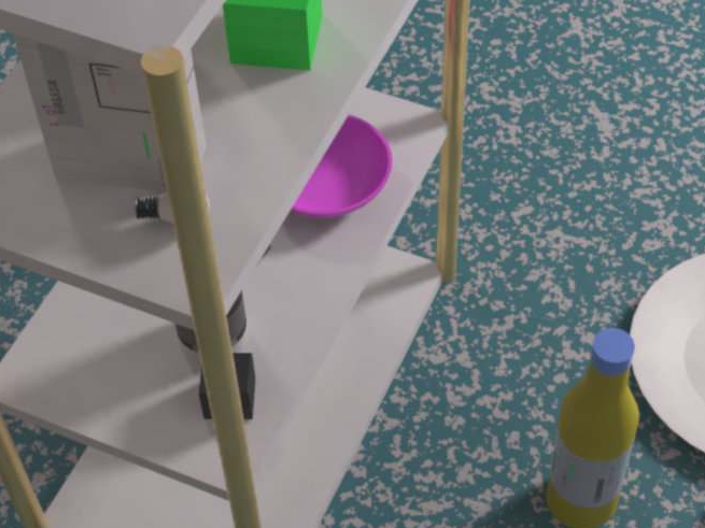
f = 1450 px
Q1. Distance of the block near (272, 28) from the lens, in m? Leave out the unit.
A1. 0.91

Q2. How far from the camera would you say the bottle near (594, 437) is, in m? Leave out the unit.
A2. 1.08

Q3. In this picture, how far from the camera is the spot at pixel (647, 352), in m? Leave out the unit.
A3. 1.28

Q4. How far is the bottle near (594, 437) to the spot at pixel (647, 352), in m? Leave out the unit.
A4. 0.22

